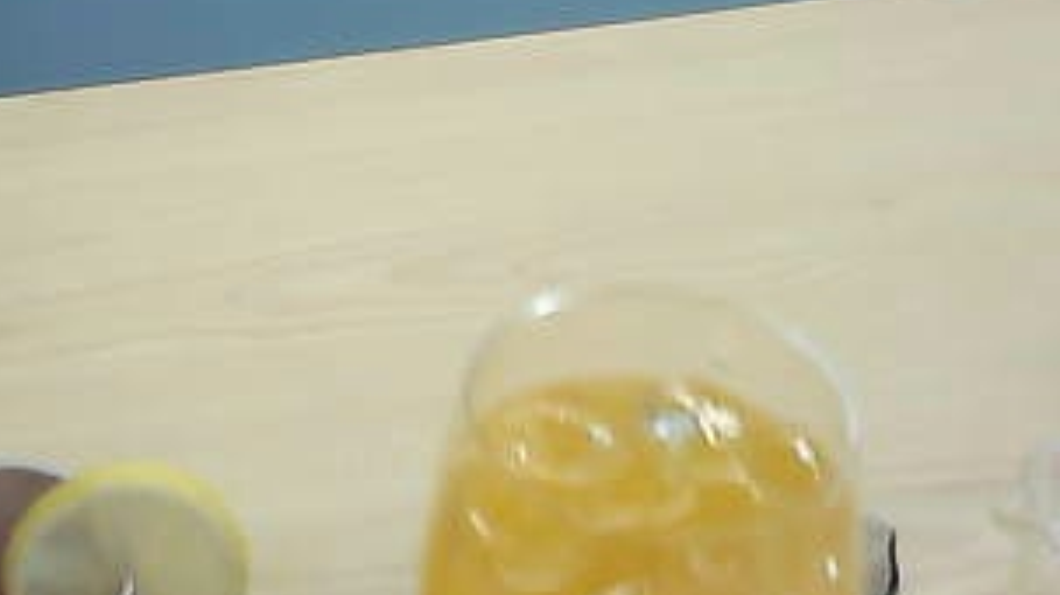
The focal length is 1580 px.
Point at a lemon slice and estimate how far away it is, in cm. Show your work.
Pixel: (127, 561)
Opposite edges: (7, 547), (250, 573)
Size in pixels = √((250 - 7)² + (573 - 547)²) = 244 px
Physical size ≈ 5.8 cm
Depth = focal length × physical size / size in pixels = 1580 × 5.8 / 244 = 37.6 cm
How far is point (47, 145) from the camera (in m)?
0.726
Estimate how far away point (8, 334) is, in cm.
60.7
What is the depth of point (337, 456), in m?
0.546
